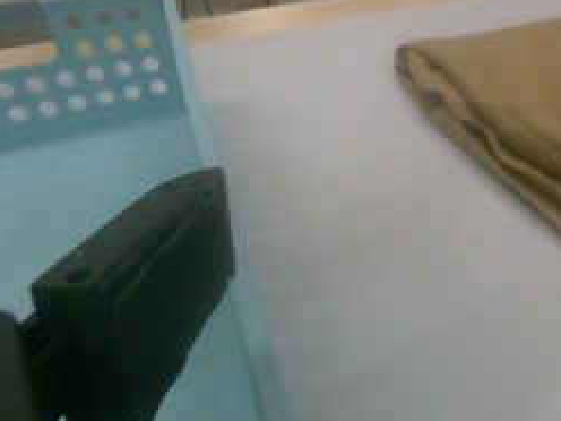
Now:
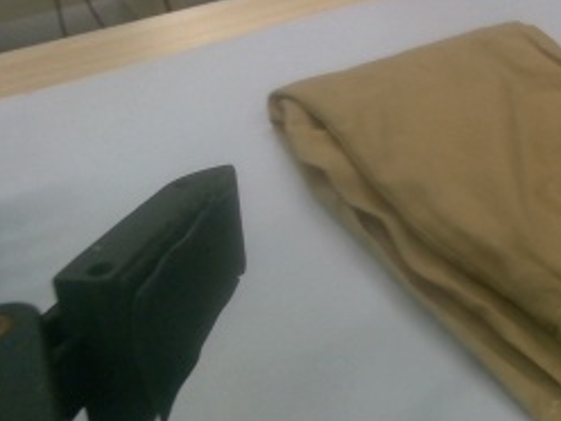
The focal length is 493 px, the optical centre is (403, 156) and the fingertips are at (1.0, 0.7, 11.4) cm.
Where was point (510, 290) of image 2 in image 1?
out of view
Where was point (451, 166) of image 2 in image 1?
[536, 98]
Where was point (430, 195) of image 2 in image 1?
[520, 112]
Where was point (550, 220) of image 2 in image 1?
out of view
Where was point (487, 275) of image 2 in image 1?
[558, 164]
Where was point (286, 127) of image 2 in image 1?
[409, 69]
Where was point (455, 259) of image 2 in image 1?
[534, 156]
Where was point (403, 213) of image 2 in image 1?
[497, 125]
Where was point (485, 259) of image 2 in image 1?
[558, 151]
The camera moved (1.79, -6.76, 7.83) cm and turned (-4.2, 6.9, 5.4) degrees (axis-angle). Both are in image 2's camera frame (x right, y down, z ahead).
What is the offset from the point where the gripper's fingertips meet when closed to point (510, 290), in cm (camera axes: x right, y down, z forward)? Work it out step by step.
In image 1: out of view, so can't triangulate
Estimated depth: about 18.4 cm
Right of the camera = (x - centre x) * depth / focal length = (510 - 403) * 18.4 / 493 = 4.0 cm
Down from the camera = (y - centre y) * depth / focal length = (290 - 156) * 18.4 / 493 = 5.0 cm
Offset = (right, down, depth) - fingertips = (4.0, 5.0, 18.4) - (1.0, 0.7, 11.4) = (3.0, 4.3, 7.0) cm
Would the fingertips close on that exact spot? no
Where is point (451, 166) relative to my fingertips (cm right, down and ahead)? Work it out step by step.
In image 1: (536, 98)
Lens distortion: small
Corrected for the turn = (536, 98) rotated by (4.2, -6.9, -5.4) degrees = (468, 53)
Parallax in y = 53 - 166 = -113 px
Pixels from centre = 53 - 156 = -103 px
Depth = (focal length * move down - pixels from centre * move ahead) / parallax = (493 * (-6.76) - (-103) * 7.83) / (-113) = (-3332.68 - (-806.49)) / (-113) = -2526.19 / (-113) = 22.4 cm
Right of the camera = (x - centre x) * depth / focal length = (451 - 403) * 22.4 / 493 = 2.2 cm
Down from the camera = (y - centre y) * depth / focal length = (166 - 156) * 22.4 / 493 = 0.5 cm
Offset = (right, down, depth) - fingertips = (2.2, 0.5, 22.4) - (1.0, 0.7, 11.4) = (1.2, -0.2, 11.0) cm
Would the fingertips close on that exact spot? no
